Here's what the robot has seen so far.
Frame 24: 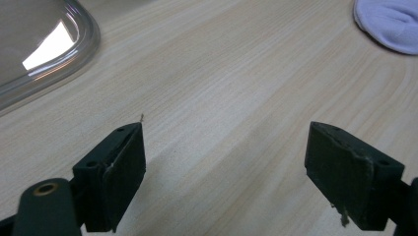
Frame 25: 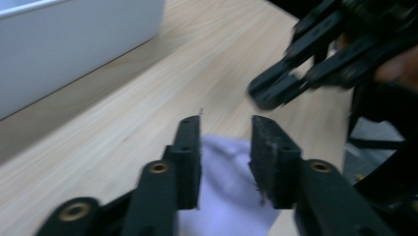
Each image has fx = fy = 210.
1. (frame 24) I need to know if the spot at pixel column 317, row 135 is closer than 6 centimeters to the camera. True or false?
False.
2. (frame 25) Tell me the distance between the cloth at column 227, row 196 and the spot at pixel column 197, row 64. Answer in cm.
15.6 centimeters.
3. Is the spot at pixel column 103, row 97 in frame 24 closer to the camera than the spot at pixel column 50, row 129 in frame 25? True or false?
True.
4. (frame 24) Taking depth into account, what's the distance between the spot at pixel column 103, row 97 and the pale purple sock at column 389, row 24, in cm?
24.2 centimeters.
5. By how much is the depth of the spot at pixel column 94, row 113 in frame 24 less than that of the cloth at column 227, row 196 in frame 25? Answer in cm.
5.1 centimeters.
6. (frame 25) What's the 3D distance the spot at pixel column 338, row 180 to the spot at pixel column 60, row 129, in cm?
18.3 centimeters.
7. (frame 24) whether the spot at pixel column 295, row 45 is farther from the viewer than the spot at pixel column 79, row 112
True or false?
True.
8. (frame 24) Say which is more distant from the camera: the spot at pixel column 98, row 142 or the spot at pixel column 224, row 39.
The spot at pixel column 224, row 39.
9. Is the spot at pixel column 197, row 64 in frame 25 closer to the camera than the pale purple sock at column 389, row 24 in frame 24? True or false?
False.
